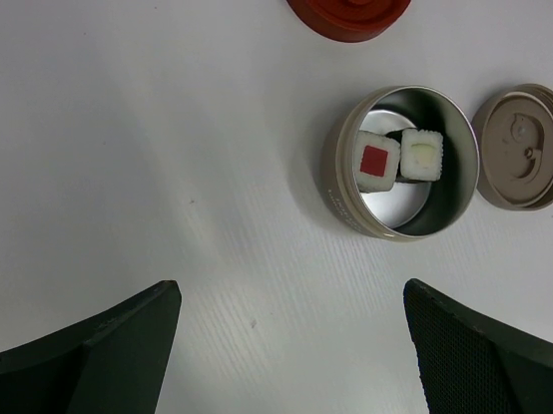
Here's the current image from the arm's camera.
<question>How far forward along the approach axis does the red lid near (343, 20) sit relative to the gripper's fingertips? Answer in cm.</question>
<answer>Estimated 23.8 cm.</answer>
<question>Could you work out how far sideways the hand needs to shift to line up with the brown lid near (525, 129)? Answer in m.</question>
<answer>Roughly 0.226 m to the right for the brown lid near (525, 129).</answer>
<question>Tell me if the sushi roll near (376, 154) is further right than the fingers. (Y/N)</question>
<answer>Y</answer>
